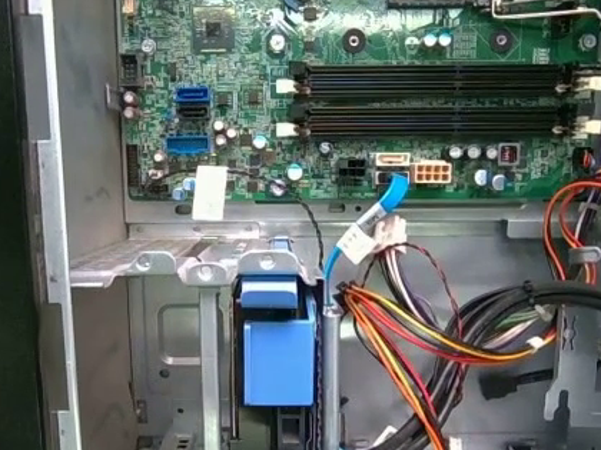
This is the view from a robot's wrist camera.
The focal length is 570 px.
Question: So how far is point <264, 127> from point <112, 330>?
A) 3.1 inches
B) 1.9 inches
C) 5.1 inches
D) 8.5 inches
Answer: C

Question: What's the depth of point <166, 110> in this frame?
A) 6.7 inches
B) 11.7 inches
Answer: B

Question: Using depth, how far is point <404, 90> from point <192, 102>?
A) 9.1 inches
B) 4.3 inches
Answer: B

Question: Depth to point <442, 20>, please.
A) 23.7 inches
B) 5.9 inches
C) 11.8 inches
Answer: C

